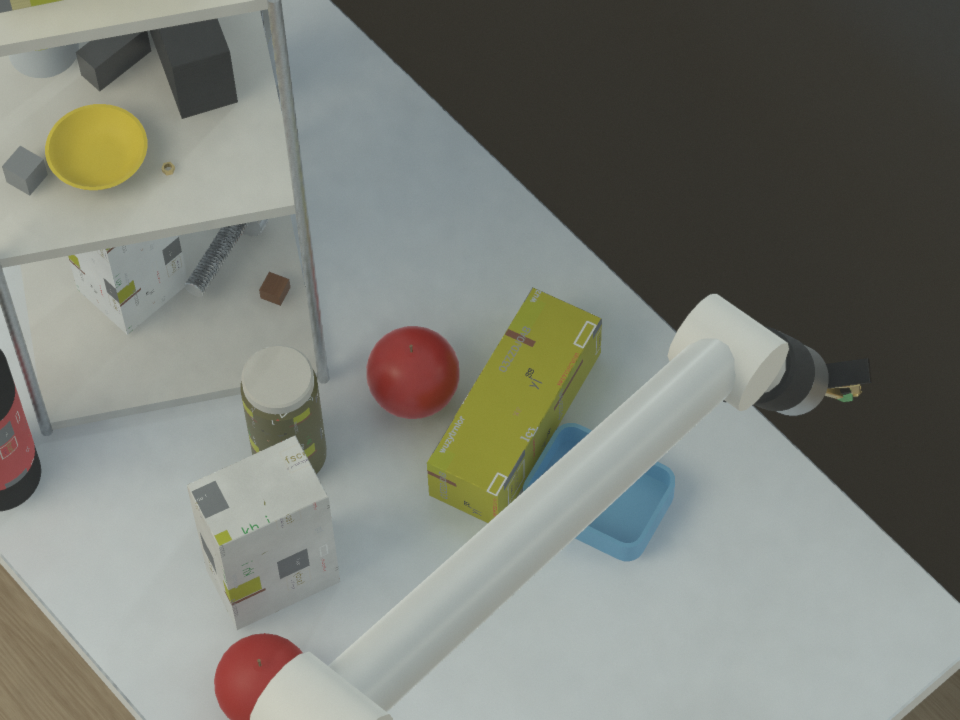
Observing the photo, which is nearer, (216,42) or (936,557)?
(216,42)

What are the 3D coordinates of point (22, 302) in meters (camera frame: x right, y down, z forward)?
(-0.422, -0.053, 2.680)

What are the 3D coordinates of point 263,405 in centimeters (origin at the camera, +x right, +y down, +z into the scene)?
(-18.3, 3.8, 245.7)

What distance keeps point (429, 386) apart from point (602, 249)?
0.768m

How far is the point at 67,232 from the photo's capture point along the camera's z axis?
7.759ft

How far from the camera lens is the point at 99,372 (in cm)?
262.8

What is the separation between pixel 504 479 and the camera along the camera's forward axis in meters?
2.511

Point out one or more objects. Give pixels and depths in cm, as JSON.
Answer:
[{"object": "bowl", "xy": [96, 147], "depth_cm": 239.9}]

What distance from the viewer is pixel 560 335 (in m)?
2.579

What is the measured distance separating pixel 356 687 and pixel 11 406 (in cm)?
76.2

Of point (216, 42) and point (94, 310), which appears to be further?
point (94, 310)

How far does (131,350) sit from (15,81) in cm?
31.0

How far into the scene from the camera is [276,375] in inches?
97.19

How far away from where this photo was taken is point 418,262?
8.840 feet

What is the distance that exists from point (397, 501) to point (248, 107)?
15.29 inches

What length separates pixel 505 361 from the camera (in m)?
2.567

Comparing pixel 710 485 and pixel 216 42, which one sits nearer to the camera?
pixel 216 42

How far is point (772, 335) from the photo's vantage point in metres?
2.100
